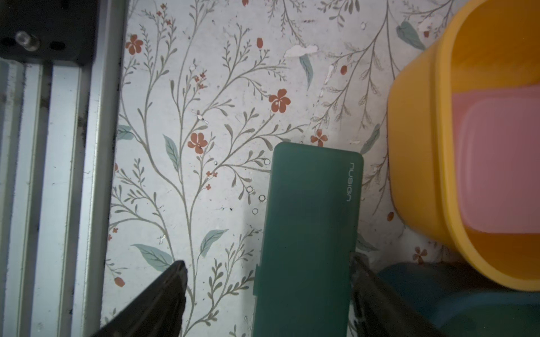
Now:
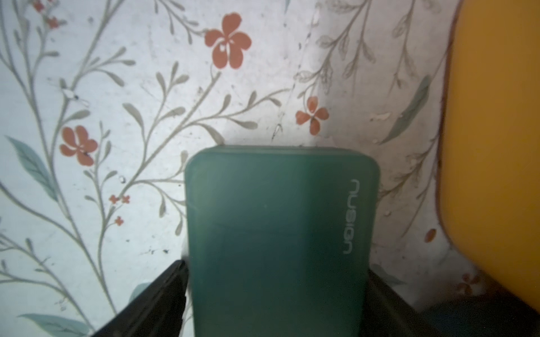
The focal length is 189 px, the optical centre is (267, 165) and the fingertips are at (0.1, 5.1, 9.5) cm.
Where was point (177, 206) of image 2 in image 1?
[242, 181]
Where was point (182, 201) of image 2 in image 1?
[245, 178]
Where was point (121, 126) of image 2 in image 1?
[221, 135]
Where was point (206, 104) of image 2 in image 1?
[265, 128]
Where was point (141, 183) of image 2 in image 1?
[225, 166]
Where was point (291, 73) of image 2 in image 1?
[309, 117]
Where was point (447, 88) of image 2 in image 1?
[388, 130]
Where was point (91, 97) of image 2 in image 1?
[209, 120]
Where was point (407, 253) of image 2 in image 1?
[377, 227]
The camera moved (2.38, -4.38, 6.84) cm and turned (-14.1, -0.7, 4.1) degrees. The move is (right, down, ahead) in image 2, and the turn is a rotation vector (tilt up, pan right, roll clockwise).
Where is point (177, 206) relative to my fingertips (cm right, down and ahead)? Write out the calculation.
In image 1: (242, 181)
Lens distortion: small
Without the rotation = (242, 181) rotated by (14.1, 0.7, -4.1) degrees = (244, 136)
Parallax in y = 136 - 206 = -70 px
Pixels from centre = 136 - 165 = -29 px
Depth = (focal length × move down - pixels from centre × move ahead) / parallax = (189 × (-4.38) - (-29) × 6.84) / (-70) = (-827.82 - (-198.36)) / (-70) = -629.46 / (-70) = 9.0 cm
Right of the camera ≈ -4.3 cm
Down from the camera ≈ 1.8 cm
Offset = (right, down, depth) - fingertips = (-4.3, 1.8, 9.0) - (0.1, 5.1, 9.5) = (-4.4, -3.3, -0.5) cm
Between the fingers? no
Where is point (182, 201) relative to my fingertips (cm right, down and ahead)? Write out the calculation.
In image 1: (245, 178)
Lens distortion: small
Without the rotation = (245, 178) rotated by (14.1, 0.7, -4.1) degrees = (246, 133)
Parallax in y = 133 - 201 = -68 px
Pixels from centre = 133 - 165 = -32 px
Depth = (focal length × move down - pixels from centre × move ahead) / parallax = (189 × (-4.38) - (-32) × 6.84) / (-68) = (-827.82 - (-218.88)) / (-68) = -608.94 / (-68) = 9.0 cm
Right of the camera = (x - centre x) × depth / focal length = (182 - 267) × 9.0 / 189 = -4.0 cm
Down from the camera = (y - centre y) × depth / focal length = (201 - 165) × 9.0 / 189 = 1.7 cm
Offset = (right, down, depth) - fingertips = (-4.0, 1.7, 9.0) - (0.1, 5.1, 9.5) = (-4.1, -3.4, -0.5) cm
Between the fingers? no
